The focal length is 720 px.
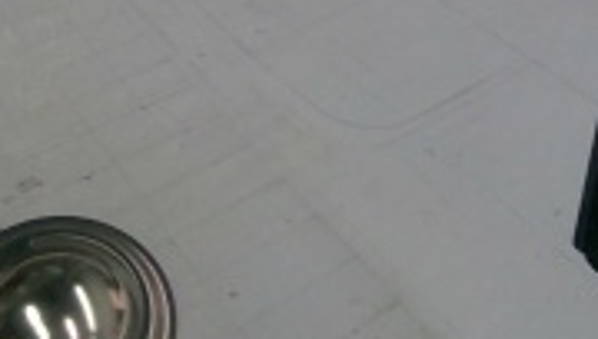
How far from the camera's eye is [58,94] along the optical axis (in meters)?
0.28

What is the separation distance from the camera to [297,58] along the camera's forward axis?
1.039 ft

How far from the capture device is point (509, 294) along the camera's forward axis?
0.25 m

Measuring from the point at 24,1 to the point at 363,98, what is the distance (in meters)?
0.16

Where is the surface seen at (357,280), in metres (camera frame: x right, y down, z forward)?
(0.017, 0.035, 0.248)

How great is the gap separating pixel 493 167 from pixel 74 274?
159 millimetres

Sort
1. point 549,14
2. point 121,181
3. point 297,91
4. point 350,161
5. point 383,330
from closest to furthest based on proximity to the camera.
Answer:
point 383,330 < point 121,181 < point 350,161 < point 297,91 < point 549,14

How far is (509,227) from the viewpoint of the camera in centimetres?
27.1

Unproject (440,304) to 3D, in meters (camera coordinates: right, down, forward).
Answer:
(0.043, 0.042, 0.247)

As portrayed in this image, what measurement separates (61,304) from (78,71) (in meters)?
0.12

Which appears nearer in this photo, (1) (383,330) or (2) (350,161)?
(1) (383,330)

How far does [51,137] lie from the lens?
26.9 centimetres

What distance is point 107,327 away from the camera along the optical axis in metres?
0.22

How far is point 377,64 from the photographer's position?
32.1 cm

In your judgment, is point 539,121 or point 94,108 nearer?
point 94,108

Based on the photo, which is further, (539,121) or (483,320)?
(539,121)

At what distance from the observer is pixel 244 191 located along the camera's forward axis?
0.27m

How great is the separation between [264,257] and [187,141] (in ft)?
0.19

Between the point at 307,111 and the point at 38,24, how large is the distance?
0.13 metres

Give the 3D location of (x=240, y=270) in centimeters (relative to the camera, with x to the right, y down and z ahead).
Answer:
(-2.0, 3.3, 24.3)

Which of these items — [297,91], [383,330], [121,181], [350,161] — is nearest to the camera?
[383,330]

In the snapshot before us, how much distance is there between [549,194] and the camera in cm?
28.4

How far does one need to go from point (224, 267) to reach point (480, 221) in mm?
92
